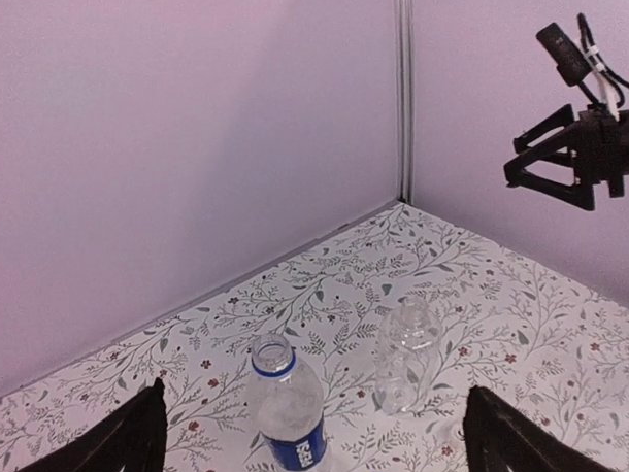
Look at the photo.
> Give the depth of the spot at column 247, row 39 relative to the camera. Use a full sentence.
Relative to the camera, the spot at column 247, row 39 sits at a depth of 51.4 cm.
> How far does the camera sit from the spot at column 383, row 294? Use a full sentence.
As far as I can tell, the spot at column 383, row 294 is 59.7 cm from the camera.
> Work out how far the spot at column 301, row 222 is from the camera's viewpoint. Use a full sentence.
The distance from the camera to the spot at column 301, row 222 is 74.5 cm.
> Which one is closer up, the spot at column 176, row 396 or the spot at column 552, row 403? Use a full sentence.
Looking at the spot at column 176, row 396 and the spot at column 552, row 403, the camera sits closer to the spot at column 552, row 403.
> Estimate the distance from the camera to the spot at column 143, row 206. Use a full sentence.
The photo places the spot at column 143, row 206 at a depth of 51.6 cm.
